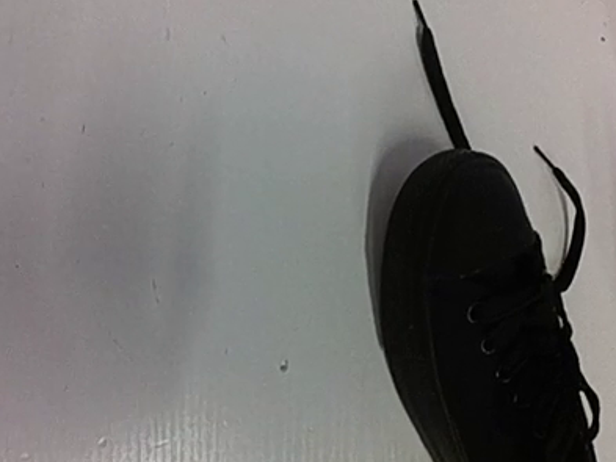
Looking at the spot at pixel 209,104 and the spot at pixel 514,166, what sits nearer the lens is the spot at pixel 209,104.
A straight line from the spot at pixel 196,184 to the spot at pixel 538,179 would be 21.2 cm long.
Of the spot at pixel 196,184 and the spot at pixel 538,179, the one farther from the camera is the spot at pixel 538,179.
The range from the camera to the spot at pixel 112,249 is 18.9 cm.
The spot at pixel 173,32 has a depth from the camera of 21.0 cm.
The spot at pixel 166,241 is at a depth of 19.9 cm.
